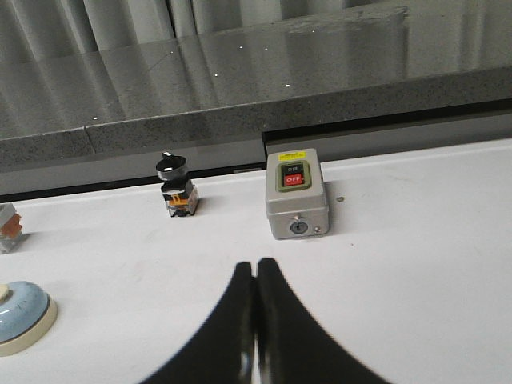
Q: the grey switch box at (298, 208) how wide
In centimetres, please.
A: Close to 5.6 centimetres.
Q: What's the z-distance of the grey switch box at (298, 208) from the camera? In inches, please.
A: I'd estimate 14.6 inches.
